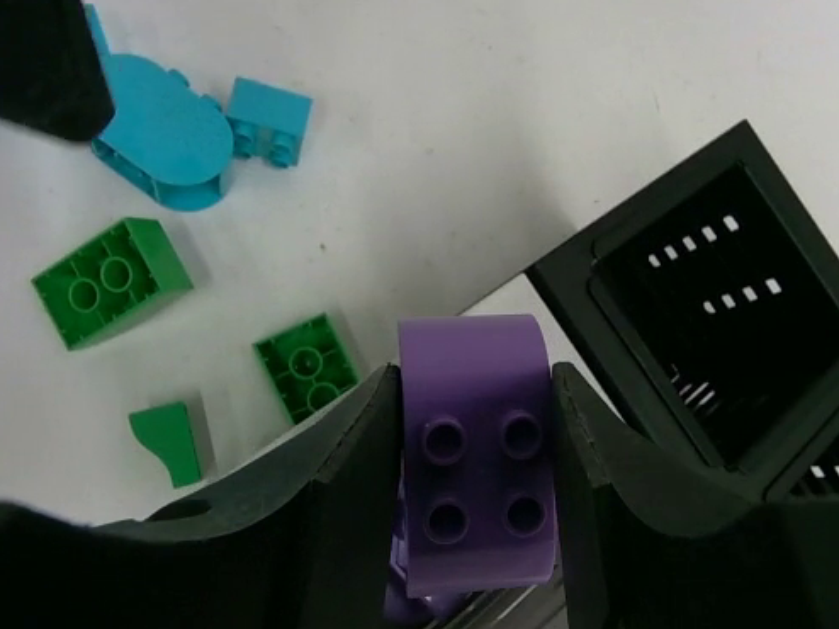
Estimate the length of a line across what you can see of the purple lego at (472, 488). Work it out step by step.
True span ≈ 5.8 cm
Edge pixels: (466, 316), (476, 590)
Span in the image = √((476 − 466)² + (590 − 316)²) = 274 px
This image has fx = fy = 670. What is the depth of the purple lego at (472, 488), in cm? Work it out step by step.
Distance = focal length × true span ÷ span in the image = 670 × 5.8 ÷ 274 = 14.2 cm
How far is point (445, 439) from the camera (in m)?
0.134
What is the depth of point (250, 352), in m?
0.283
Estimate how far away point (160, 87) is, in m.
0.265
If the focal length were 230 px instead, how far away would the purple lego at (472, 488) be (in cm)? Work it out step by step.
Distance = focal length × true span ÷ span in the image = 230 × 5.8 ÷ 274 = 4.9 cm
